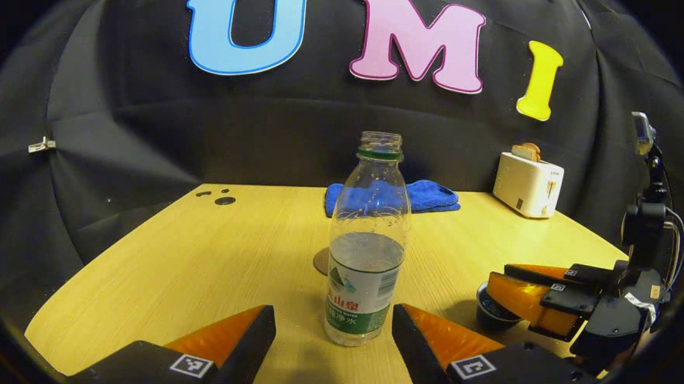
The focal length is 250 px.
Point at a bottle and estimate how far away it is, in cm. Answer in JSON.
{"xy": [371, 212], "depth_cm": 16.2}
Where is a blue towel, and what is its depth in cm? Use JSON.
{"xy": [433, 198], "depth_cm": 56.5}
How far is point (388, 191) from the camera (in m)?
0.159
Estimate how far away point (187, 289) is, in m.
0.279
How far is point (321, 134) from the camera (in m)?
0.577
